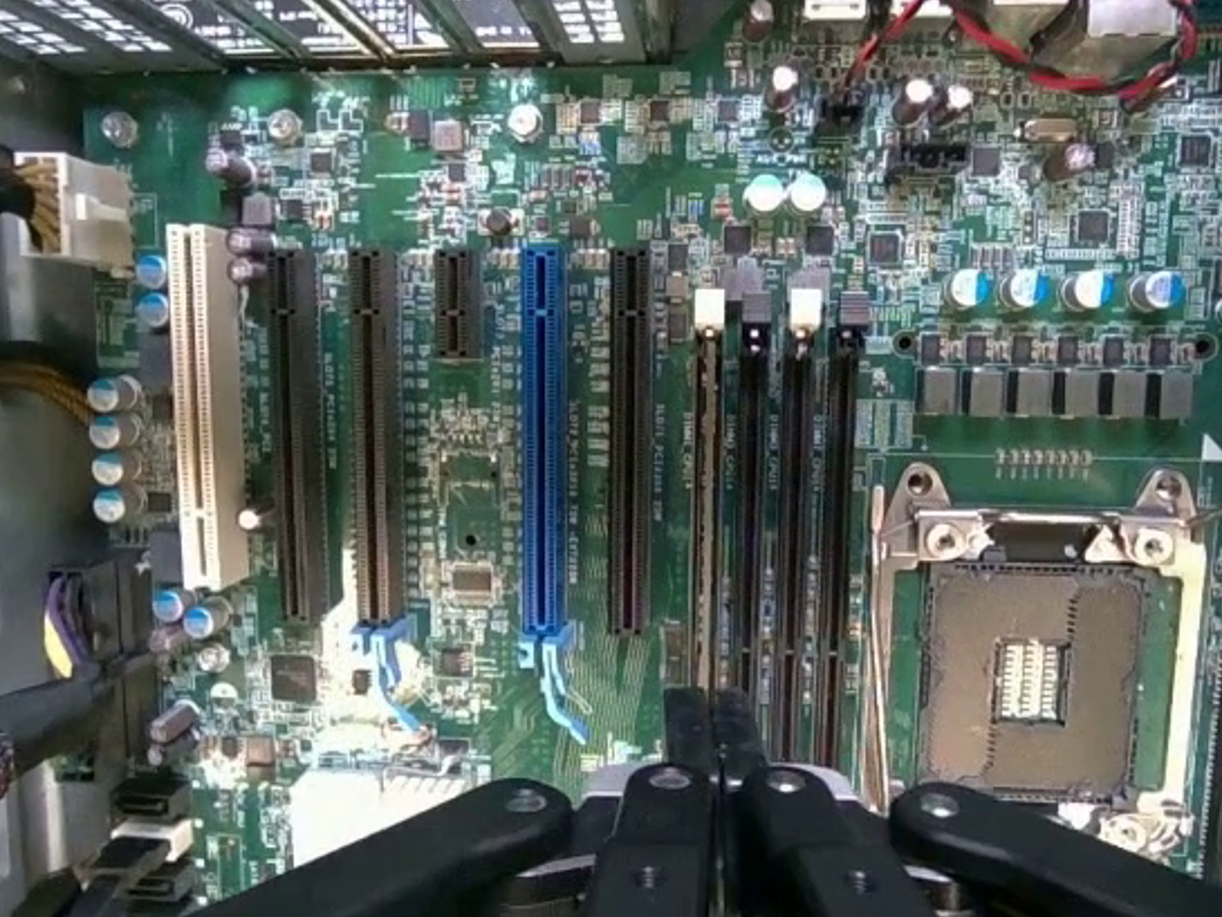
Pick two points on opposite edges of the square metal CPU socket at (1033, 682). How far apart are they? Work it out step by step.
Physical size ~ 4.9 cm
Edge pixels: (925, 676), (1135, 688)
Apparent size = sqrt((1135 - 925)**2 + (688 - 676)**2) = 210 px
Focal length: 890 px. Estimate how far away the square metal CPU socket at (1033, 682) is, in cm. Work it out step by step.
Depth = focal length * physical size / apparent size = 890 * 4.9 / 210 = 20.8 cm
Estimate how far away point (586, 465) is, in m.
0.21
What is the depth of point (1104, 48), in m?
0.17
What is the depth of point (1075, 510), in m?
0.20
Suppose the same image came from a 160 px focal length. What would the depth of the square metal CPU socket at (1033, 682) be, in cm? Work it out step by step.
Depth = focal length * physical size / apparent size = 160 * 4.9 / 210 = 3.7 cm
